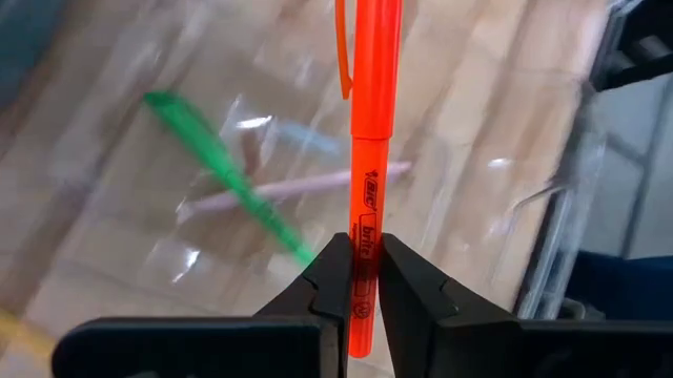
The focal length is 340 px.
the red-orange pen up/down offset (gripper frame):
5.2 cm up
